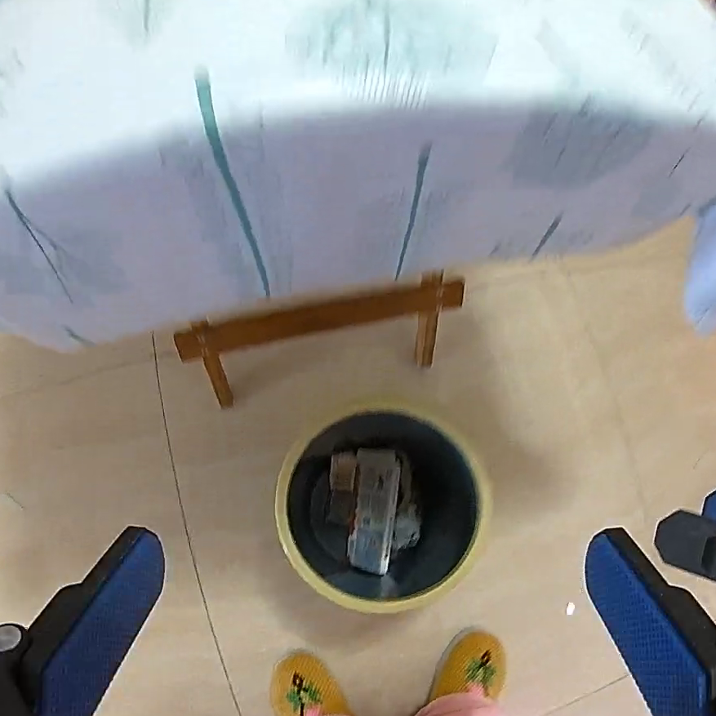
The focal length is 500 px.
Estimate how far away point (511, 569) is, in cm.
77.9
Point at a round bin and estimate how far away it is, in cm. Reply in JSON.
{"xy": [308, 576], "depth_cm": 51.8}
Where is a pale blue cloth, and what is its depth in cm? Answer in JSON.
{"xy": [287, 107], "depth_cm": 17.1}
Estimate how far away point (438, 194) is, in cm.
24.0
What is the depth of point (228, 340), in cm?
66.9
